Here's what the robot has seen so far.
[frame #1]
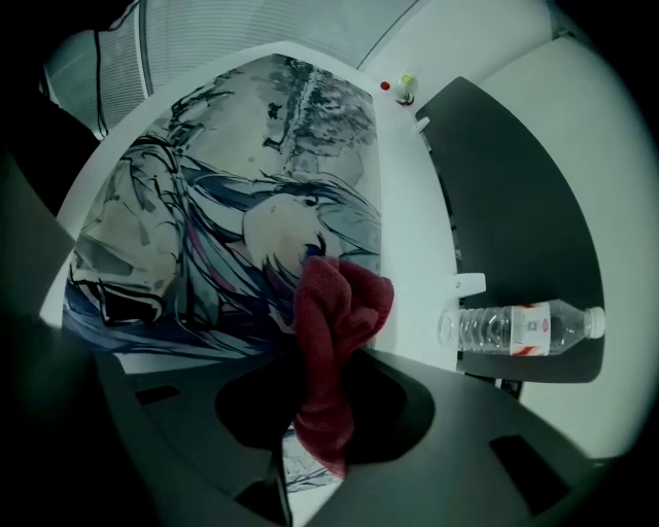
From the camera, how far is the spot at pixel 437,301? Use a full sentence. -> The range from the camera to the spot at pixel 437,301 is 210 mm.
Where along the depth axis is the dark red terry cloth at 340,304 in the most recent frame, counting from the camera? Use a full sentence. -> From the look of it, the dark red terry cloth at 340,304 in the most recent frame is 90 mm from the camera.
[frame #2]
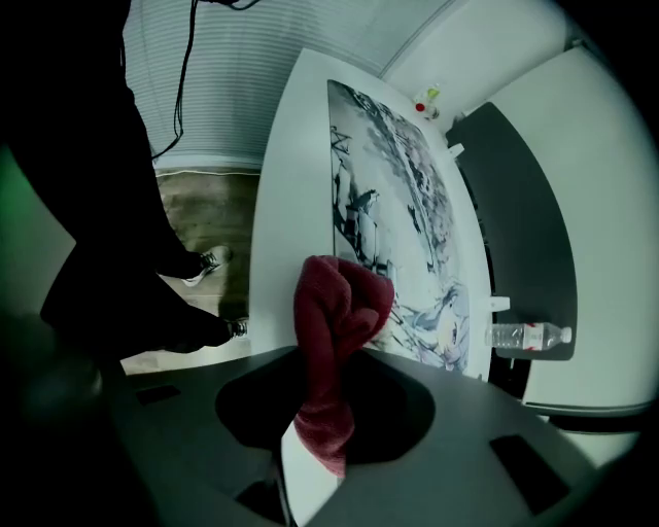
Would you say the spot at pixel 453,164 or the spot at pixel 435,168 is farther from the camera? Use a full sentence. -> Between the spot at pixel 453,164 and the spot at pixel 435,168, the object deeper in the scene is the spot at pixel 453,164.
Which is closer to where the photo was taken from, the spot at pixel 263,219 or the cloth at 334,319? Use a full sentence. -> The spot at pixel 263,219 and the cloth at 334,319 differ in depth, and the closer of them is the cloth at 334,319.
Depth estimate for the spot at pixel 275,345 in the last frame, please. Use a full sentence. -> In camera coordinates, the spot at pixel 275,345 in the last frame has a depth of 110 mm.
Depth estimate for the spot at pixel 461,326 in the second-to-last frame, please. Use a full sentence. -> The spot at pixel 461,326 in the second-to-last frame appears at a camera distance of 174 mm.
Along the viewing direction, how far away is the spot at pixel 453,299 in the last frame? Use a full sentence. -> The spot at pixel 453,299 in the last frame appears at a camera distance of 223 mm.
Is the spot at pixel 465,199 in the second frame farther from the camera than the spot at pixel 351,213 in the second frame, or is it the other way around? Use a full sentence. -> Of the pair the spot at pixel 465,199 in the second frame and the spot at pixel 351,213 in the second frame, the one farther out is the spot at pixel 465,199 in the second frame.
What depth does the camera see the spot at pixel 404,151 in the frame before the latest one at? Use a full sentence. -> The estimated depth of the spot at pixel 404,151 in the frame before the latest one from the camera is 273 mm.
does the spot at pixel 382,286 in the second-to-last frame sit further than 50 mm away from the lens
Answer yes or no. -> yes
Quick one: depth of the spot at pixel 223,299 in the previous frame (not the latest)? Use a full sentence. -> In camera coordinates, the spot at pixel 223,299 in the previous frame (not the latest) has a depth of 96 mm.
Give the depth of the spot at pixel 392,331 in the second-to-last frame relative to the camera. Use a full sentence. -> In camera coordinates, the spot at pixel 392,331 in the second-to-last frame has a depth of 158 mm.
